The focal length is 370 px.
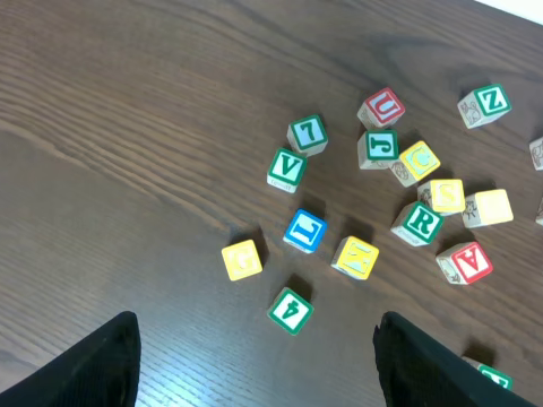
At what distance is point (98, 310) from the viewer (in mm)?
344

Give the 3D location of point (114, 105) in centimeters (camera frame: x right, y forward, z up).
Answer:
(-16.7, 38.3, 10.4)

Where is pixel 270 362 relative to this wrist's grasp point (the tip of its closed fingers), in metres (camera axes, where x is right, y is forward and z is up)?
(0.004, 0.246, -0.114)

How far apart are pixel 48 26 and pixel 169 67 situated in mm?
149

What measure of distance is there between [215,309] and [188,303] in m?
0.027

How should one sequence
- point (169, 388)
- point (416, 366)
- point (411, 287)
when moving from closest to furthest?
1. point (416, 366)
2. point (169, 388)
3. point (411, 287)

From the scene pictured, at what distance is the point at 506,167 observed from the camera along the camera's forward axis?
0.386 meters

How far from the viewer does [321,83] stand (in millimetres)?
396

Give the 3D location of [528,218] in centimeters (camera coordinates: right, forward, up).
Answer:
(25.7, 37.6, -1.5)

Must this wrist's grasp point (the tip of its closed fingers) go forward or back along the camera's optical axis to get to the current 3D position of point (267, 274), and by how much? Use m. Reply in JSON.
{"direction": "forward", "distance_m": 0.261}

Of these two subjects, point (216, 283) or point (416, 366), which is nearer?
point (416, 366)

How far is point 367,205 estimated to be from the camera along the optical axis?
373 mm

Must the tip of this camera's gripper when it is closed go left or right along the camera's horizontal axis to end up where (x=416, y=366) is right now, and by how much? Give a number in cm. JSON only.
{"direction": "right", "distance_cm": 3.4}

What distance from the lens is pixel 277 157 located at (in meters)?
0.347

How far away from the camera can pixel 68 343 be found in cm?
33.7

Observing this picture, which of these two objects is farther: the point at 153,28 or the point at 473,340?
the point at 153,28

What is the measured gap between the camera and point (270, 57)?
0.400 meters

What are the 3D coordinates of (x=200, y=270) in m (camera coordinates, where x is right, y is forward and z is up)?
(-0.069, 0.354, -0.065)

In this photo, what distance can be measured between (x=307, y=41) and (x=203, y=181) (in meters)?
0.193

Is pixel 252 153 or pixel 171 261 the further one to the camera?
pixel 252 153

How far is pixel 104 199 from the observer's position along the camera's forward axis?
36.4 cm

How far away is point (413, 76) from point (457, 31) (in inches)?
3.05

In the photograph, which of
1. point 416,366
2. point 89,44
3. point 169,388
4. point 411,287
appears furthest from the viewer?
point 89,44

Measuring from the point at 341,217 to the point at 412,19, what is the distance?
24.0 cm

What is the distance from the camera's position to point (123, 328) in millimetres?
84

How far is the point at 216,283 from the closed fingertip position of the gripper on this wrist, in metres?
0.266

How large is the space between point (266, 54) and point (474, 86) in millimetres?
226
